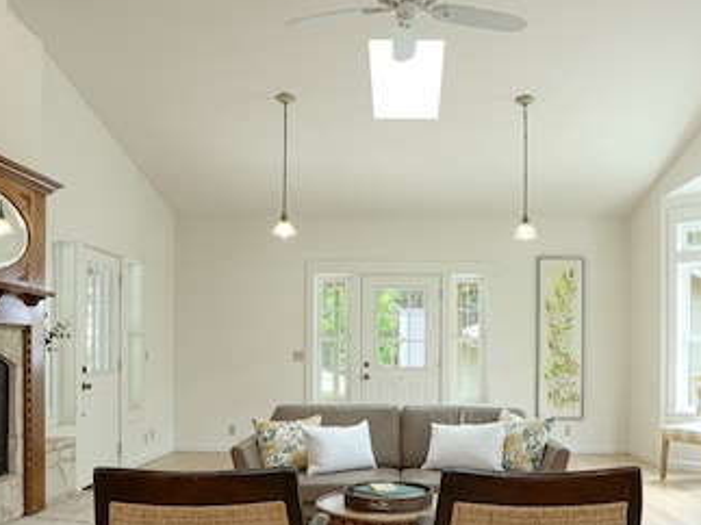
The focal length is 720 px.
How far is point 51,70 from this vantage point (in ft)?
19.0

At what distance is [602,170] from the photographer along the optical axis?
6.96 meters

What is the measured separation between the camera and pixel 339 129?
6526 mm

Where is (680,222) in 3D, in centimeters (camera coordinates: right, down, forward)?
(324, -39, 692)

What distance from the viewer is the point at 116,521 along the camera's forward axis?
74.3 inches

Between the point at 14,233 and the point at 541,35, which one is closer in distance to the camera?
the point at 14,233

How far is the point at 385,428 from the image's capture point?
15.3 feet

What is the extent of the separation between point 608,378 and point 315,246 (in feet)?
11.8

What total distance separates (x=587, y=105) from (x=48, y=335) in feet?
14.5

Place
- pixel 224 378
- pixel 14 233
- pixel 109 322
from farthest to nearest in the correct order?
pixel 224 378, pixel 109 322, pixel 14 233

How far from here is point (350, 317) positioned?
26.4 feet

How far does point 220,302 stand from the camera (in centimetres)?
824

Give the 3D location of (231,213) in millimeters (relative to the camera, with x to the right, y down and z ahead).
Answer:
(-1309, -519, 8269)

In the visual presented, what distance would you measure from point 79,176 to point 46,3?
1.43m

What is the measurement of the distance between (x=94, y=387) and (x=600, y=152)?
4971 millimetres

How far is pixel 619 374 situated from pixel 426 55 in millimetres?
4112

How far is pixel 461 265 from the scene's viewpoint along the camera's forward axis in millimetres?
8007

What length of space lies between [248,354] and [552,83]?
14.4 feet

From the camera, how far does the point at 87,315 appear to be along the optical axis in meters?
6.25

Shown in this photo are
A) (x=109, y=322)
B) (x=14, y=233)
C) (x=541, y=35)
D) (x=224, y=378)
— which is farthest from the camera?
(x=224, y=378)

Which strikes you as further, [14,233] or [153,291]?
[153,291]

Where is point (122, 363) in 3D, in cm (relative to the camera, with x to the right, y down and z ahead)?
(-214, 97, 695)

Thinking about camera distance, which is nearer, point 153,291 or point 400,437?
point 400,437
